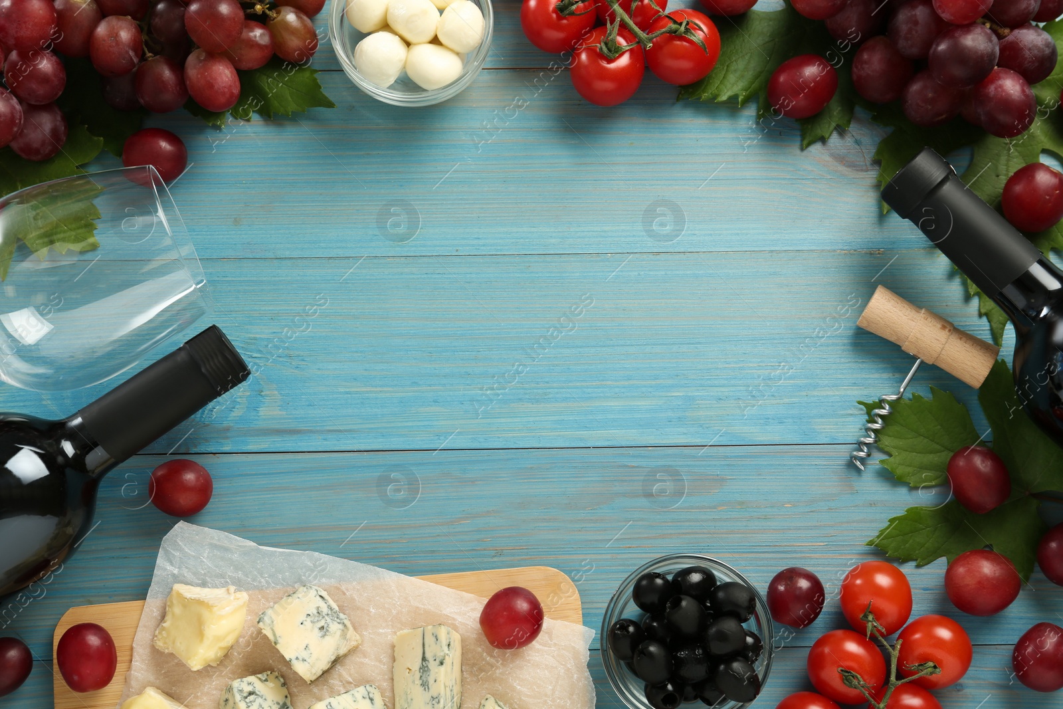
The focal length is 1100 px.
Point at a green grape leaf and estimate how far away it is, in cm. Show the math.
Pixel: (965, 533)
Edges: (868, 542), (1046, 529)
Size in pixels = √((1046 - 868)² + (542 - 529)²) = 178 px
Actual size ≈ 7.5 cm
Distance from the camera = focal length · actual size / size in pixels = 1100 · 7.5 / 178 = 46.3 cm
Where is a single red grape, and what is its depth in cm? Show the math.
Pixel: (981, 583)
Edges: (945, 579), (1022, 584)
Size in pixels = √((1022 - 945)² + (584 - 579)²) = 77 px
Actual size ≈ 3.1 cm
Distance from the camera = focal length · actual size / size in pixels = 1100 · 3.1 / 77 = 44.3 cm
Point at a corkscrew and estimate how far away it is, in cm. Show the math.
Pixel: (924, 350)
Edges: (850, 458), (945, 320)
Size in pixels = √((945 - 850)² + (458 - 320)²) = 168 px
Actual size ≈ 7.0 cm
Distance from the camera = focal length · actual size / size in pixels = 1100 · 7.0 / 168 = 45.8 cm
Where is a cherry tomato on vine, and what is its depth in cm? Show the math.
Pixel: (605, 70)
Edges: (571, 68), (644, 71)
Size in pixels = √((644 - 571)² + (71 - 68)²) = 73 px
Actual size ≈ 3.1 cm
Distance from the camera = focal length · actual size / size in pixels = 1100 · 3.1 / 73 = 46.7 cm
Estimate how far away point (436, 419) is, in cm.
46.6
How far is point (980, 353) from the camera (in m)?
0.457
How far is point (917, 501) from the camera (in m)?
0.467
